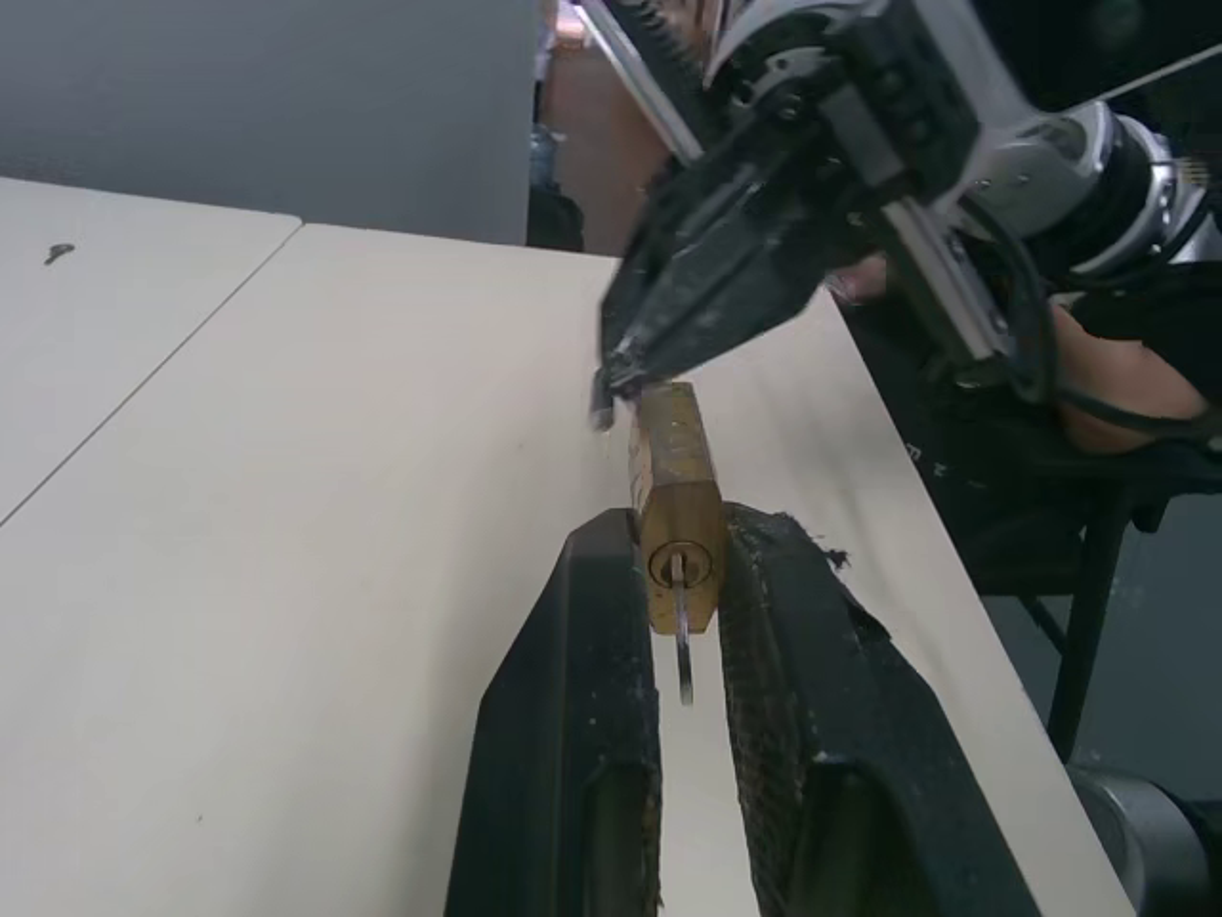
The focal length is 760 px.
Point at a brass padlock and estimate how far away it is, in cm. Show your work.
Pixel: (678, 499)
Edges: (638, 518), (723, 505)
Span in pixels = √((723 - 638)² + (518 - 505)²) = 86 px
Physical span ≈ 1.1 cm
Distance = focal length · physical span / span in pixels = 760 · 1.1 / 86 = 9.7 cm
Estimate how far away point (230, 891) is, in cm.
19.4
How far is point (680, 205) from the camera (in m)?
0.14
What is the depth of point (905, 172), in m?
0.14
